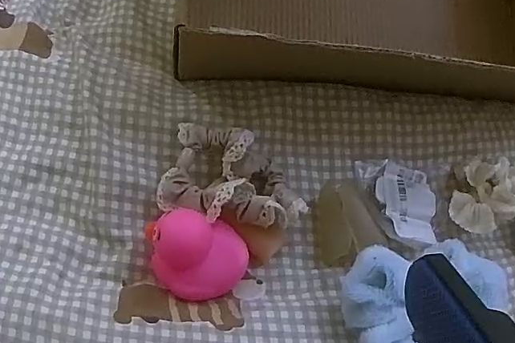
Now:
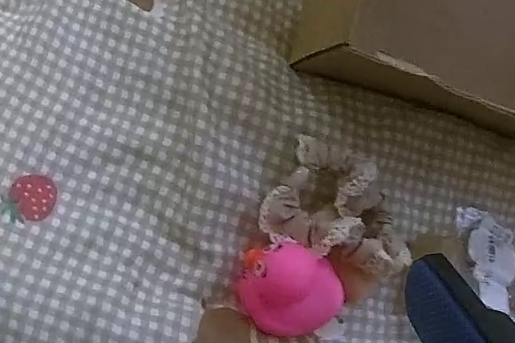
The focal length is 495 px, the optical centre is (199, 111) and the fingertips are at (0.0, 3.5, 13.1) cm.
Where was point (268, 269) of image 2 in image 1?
[161, 232]
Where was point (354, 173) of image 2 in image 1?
[230, 141]
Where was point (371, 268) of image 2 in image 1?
[266, 221]
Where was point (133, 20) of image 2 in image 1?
[34, 67]
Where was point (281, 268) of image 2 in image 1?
[174, 231]
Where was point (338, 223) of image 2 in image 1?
[223, 185]
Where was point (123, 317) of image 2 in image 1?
[49, 300]
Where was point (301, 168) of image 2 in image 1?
[185, 150]
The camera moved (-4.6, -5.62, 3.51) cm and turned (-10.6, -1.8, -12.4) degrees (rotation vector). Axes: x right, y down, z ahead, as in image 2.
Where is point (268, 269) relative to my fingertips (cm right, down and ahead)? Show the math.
Match in image 1: (161, 232)
Lens distortion: small
With the camera's turn undone = (161, 232) rotated by (10.6, 1.8, 12.4) degrees = (163, 130)
Disparity in y = 130 − 269 = -139 px
Pixels from centre = 130 − 111 = 19 px
Depth = (focal length × move down − pixels from centre × move ahead) / disparity = (495 × (-5.62) − 19 × 3.51) / (-139) = (-2781.9 − 66.69) / (-139) = -2848.59 / (-139) = 20.5 cm
Right of the camera ≈ 3.0 cm
Down from the camera ≈ 6.8 cm
Offset = (right, down, depth) − fingertips = (3.0, 6.8, 20.5) − (0.0, 3.5, 13.1) = (3.0, 3.3, 7.4) cm
Is that point where the fingertips would close? no
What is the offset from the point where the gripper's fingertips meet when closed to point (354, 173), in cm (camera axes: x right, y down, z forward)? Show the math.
Match in image 1: (230, 141)
Lens distortion: small
With the camera's turn undone = (230, 141) rotated by (10.6, 1.8, 12.4) degrees = (248, 57)
Disparity in y = 57 − 173 = -116 px
Pixels from centre = 57 − 111 = -54 px
Depth = (focal length × move down − pixels from centre × move ahead) / disparity = (495 × (-5.62) − (-54) × 3.51) / (-116) = (-2781.9 − (-189.54)) / (-116) = -2592.36 / (-116) = 22.3 cm
Right of the camera ≈ 7.3 cm
Down from the camera ≈ 2.9 cm
Offset = (right, down, depth) − fingertips = (7.3, 2.9, 22.3) − (0.0, 3.5, 13.1) = (7.3, -0.6, 9.2) cm
Is that point where the fingertips would close? no
